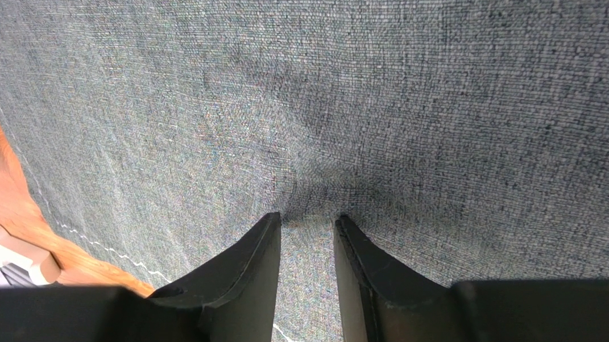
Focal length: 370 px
depth to point (186, 34) ... 15 cm
camera range to point (375, 132) ... 12 cm
nearest pick (point (460, 183), point (89, 147)) ... point (460, 183)
point (600, 139) depth (from camera) ... 9 cm
point (398, 79) z distance from camera ... 11 cm
